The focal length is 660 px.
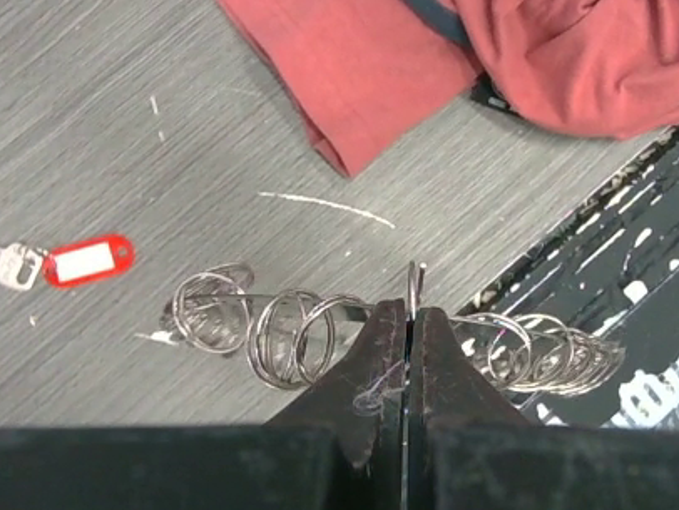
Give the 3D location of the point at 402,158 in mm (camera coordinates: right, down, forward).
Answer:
(37, -56, 378)

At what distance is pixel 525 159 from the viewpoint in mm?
380

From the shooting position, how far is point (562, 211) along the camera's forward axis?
382mm

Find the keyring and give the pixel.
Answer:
(296, 333)

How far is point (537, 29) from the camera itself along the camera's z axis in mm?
337

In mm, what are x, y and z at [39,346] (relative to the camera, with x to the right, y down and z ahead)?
(-163, 50, 378)

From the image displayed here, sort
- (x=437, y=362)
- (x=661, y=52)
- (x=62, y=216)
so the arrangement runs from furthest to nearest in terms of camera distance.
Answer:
(x=62, y=216)
(x=661, y=52)
(x=437, y=362)

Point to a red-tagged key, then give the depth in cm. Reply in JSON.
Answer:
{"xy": [82, 260], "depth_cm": 37.4}

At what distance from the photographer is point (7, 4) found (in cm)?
37.0

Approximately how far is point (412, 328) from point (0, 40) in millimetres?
338

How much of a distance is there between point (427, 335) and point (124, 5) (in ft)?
1.059

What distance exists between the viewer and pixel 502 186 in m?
0.380

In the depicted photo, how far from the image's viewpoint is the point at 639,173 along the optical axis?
0.383 metres

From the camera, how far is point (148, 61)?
1.223 ft

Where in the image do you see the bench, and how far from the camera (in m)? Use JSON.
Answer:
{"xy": [45, 57], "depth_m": 0.372}

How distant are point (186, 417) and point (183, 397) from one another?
12 mm

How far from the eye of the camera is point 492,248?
38.2 cm

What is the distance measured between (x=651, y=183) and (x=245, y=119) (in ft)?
0.808

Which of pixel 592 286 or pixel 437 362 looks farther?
pixel 592 286

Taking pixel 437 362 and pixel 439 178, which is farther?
pixel 439 178
